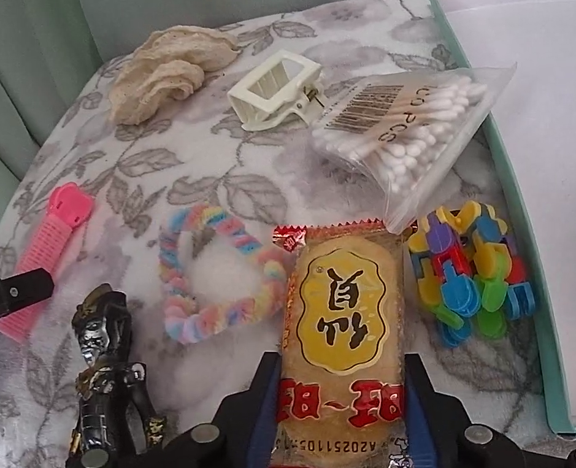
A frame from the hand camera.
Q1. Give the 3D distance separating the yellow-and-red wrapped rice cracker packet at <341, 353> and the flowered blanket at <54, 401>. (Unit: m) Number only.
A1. 0.161

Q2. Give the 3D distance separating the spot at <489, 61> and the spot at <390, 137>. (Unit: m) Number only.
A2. 0.121

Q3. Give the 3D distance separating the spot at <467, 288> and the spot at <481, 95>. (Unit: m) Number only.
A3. 0.088

